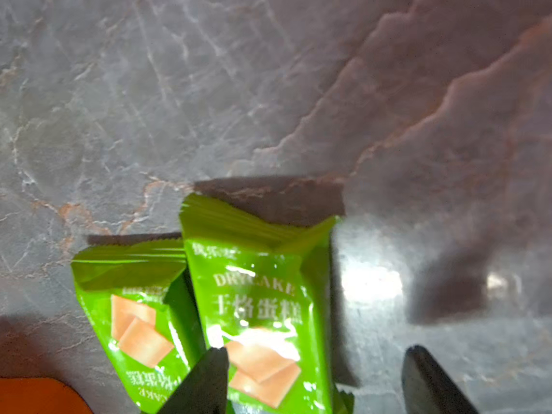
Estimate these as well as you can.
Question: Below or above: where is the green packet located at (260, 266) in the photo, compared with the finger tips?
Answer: Above.

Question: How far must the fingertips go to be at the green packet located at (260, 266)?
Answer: About 1.3 inches.

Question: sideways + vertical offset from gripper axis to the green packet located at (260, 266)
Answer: Left by 0.6 inches, then up by 1.0 inches.

